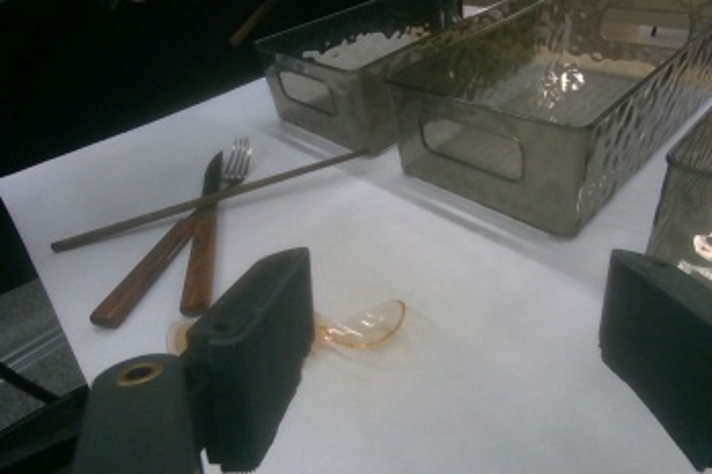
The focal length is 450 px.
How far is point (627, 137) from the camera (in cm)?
27.2
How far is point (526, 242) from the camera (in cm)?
28.1
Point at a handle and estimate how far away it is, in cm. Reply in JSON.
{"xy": [115, 309], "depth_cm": 26.8}
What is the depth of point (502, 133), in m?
0.259
